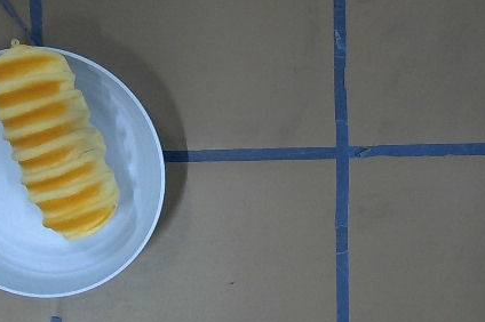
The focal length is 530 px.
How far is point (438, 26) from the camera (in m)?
0.42
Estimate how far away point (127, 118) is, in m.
0.43
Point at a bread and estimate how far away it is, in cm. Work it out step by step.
Location: (48, 143)
Endpoints: (17, 46), (91, 234)
Size in the image = √((91 − 17)² + (234 − 46)²) = 202 px
True size ≈ 14.9 cm
Distance from the camera = focal length × true size / size in the image = 530 × 14.9 / 202 = 39.1 cm
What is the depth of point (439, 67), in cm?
42.3
